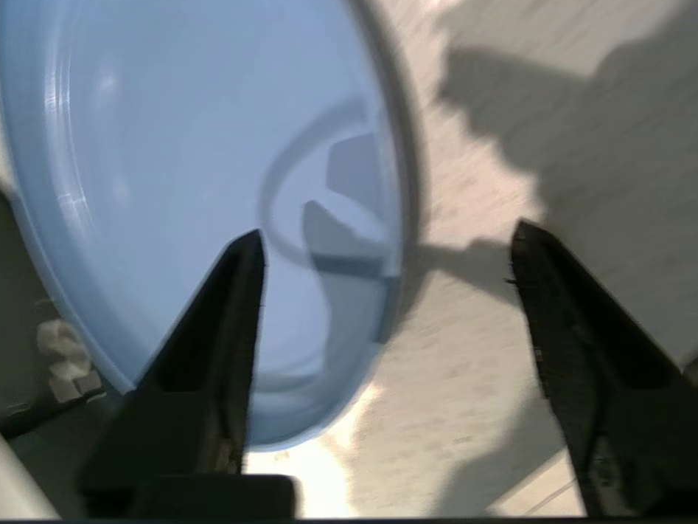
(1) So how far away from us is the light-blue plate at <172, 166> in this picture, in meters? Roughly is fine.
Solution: around 0.18 meters
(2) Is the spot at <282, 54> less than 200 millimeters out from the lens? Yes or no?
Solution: yes
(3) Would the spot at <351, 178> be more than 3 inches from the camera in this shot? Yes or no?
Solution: yes
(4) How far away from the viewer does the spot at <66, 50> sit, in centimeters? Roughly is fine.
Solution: around 19 centimeters
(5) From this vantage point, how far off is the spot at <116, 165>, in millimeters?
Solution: around 198 millimeters
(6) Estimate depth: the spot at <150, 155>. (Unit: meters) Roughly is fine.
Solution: around 0.19 meters
